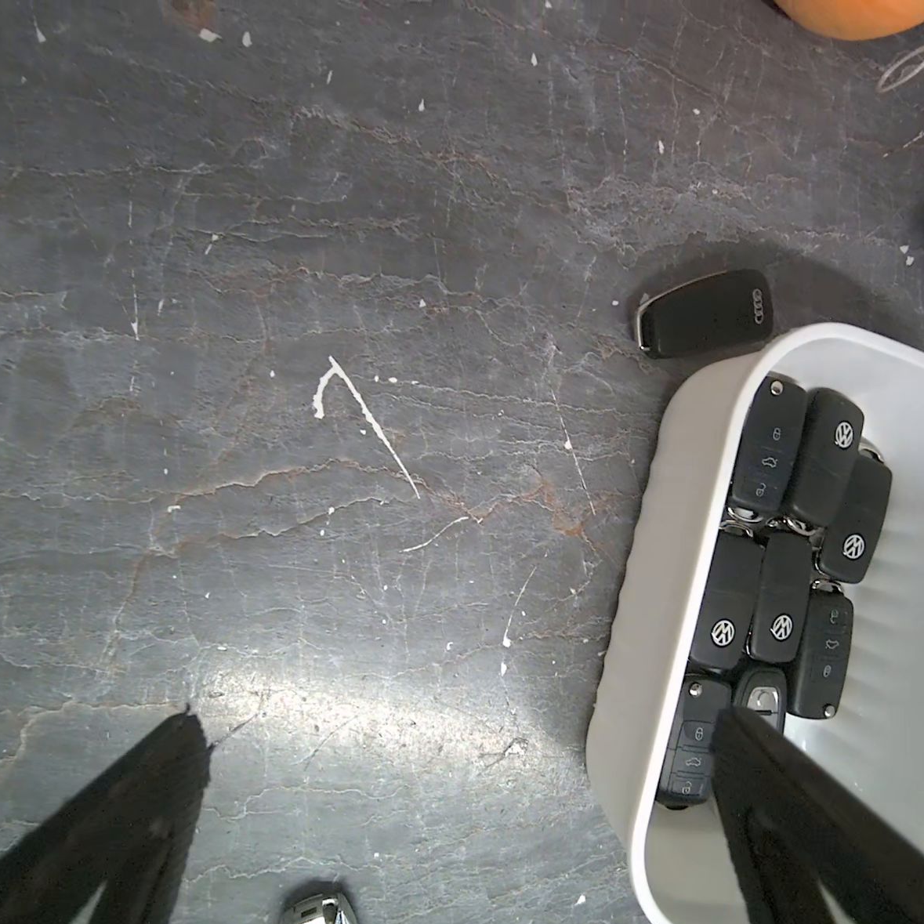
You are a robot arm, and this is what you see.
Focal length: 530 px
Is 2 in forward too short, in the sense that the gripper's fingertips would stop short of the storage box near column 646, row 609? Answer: Yes.
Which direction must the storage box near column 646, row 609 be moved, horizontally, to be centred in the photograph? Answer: left
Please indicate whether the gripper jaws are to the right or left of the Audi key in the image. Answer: left
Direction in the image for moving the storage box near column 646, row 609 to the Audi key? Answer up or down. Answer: up
